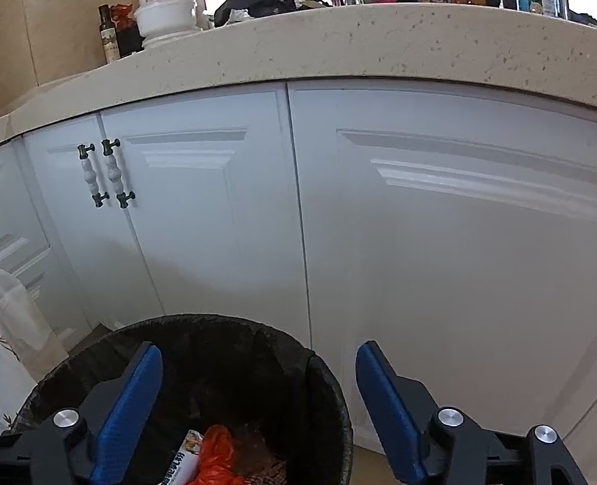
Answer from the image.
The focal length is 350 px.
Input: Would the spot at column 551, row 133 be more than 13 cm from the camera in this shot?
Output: yep
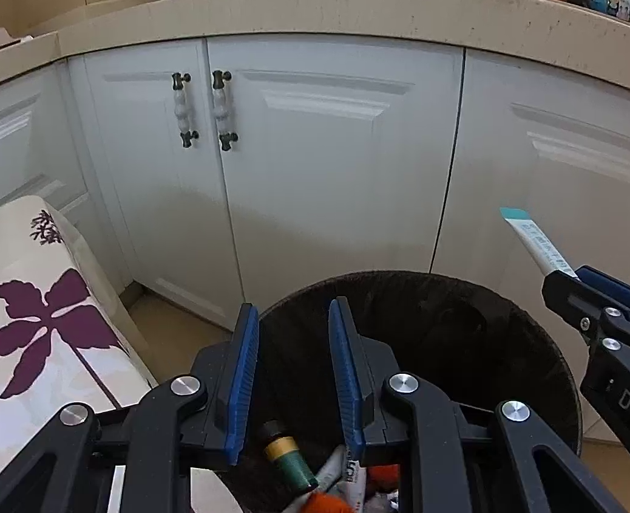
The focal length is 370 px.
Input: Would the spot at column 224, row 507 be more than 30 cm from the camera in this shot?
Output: nope
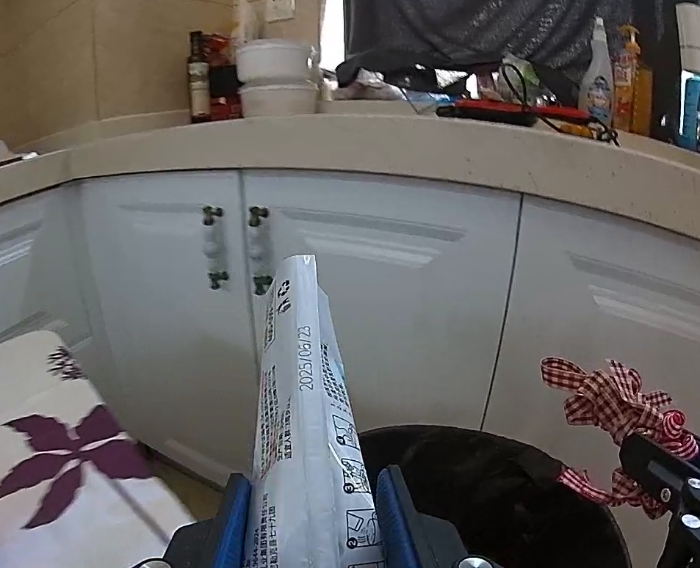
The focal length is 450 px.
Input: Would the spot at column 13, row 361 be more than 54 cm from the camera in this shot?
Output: nope
